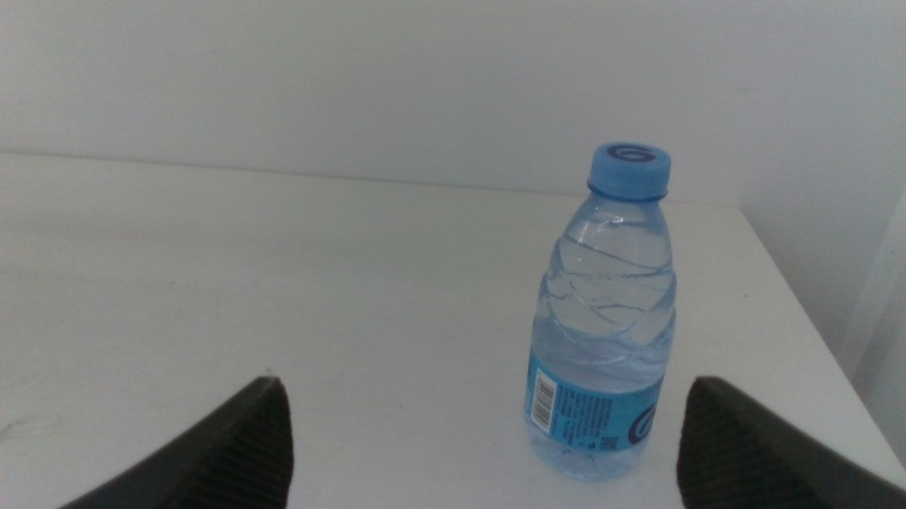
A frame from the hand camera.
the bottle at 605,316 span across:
6.0 centimeters.
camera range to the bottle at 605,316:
26.6 centimeters.
